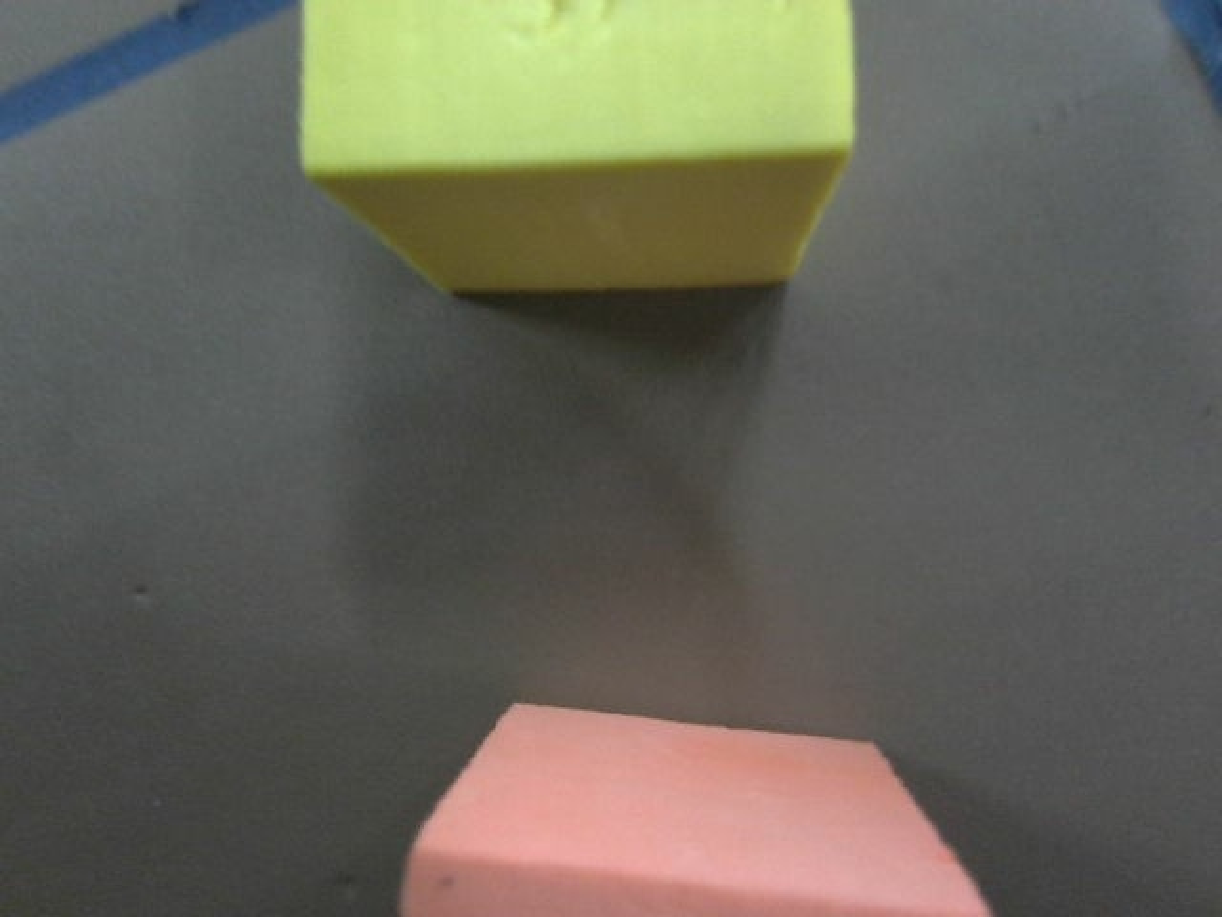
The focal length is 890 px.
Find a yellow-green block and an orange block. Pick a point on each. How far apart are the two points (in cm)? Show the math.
Yellow-green block: at (573, 134), depth ≈ 9.8 cm
Orange block: at (688, 820), depth ≈ 10.9 cm
Gap across the image ≈ 8.1 cm
Depth gap = 10.9 - 9.8 = 1.1 cm
Straight-line distance = sqrt(gap across the image^2 + depth gap^2) = sqrt(8.1^2 + 1.1^2) = 8.2 cm
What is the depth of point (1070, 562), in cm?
14.8
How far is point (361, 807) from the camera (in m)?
0.16
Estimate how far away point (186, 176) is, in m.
0.17
